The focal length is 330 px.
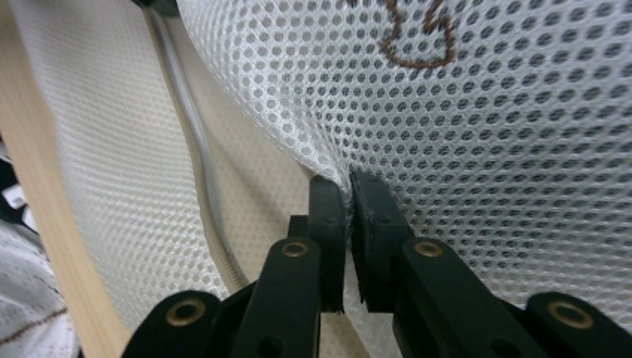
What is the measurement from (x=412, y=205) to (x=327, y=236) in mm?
38

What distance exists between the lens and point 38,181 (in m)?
0.179

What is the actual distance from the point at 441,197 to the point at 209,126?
116 millimetres

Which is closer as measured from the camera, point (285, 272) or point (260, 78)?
point (285, 272)

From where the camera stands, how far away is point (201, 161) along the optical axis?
0.527 feet

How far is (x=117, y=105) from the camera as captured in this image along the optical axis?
17.3cm

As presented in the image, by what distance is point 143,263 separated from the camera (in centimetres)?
14.5

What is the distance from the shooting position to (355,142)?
0.103m

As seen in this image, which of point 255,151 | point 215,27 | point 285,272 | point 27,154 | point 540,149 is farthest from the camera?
point 27,154

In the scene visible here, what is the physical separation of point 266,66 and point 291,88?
1.0 cm

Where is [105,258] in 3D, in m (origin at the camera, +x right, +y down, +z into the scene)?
(-0.104, 0.040, 0.159)

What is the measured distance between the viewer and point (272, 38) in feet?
0.332

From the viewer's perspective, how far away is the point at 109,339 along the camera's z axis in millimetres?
156

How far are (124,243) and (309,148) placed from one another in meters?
0.114

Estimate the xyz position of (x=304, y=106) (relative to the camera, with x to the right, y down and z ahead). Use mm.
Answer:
(-3, -22, 100)

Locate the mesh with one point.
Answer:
[485,149]

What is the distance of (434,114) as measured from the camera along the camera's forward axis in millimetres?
91

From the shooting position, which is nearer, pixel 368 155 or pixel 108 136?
pixel 368 155

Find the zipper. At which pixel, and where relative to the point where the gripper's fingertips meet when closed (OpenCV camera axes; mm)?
(190, 134), offset (-72, -29, 51)
